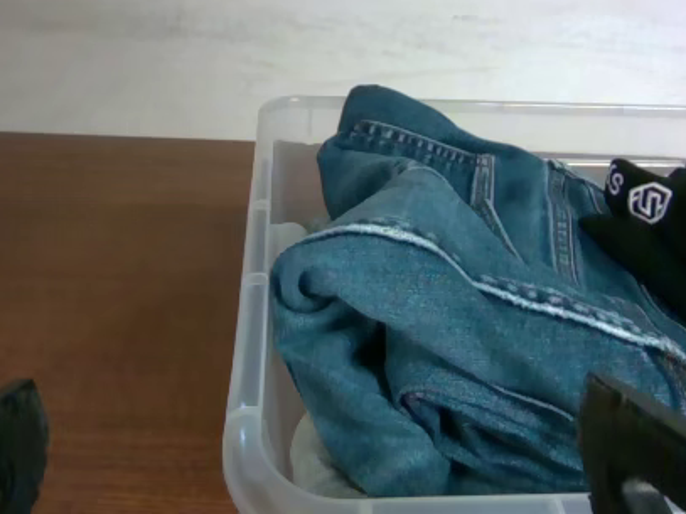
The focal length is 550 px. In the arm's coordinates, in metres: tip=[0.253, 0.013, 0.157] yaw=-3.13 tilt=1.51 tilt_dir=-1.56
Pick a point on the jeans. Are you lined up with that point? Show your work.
Jeans: at (454, 305)
Going straight down, the gripper lands: below the picture
Offset right in the picture ≈ 0.046 m
Offset up in the picture ≈ 0.070 m
Picture right, in the arm's axes = (cos(yaw), sin(yaw)) = (cos(-3.13), sin(-3.13)) = (-1.000, -0.012)
Picture up, in the arm's axes = (-sin(yaw), cos(yaw)) = (0.012, -1.000)
Move = offset right · picture right + offset up · picture up = 0.046 · (-1.000, -0.012) + 0.070 · (0.012, -1.000) = (-0.045, -0.071) m
Target = tip + move = (0.253, 0.013) + (-0.045, -0.071) = (0.208, -0.058) m
Length of the move = √((-0.045)² + (-0.071)²) = 0.084 m
Lined up (within 0.02 m)? 0.084 ≥ 0.02, so no
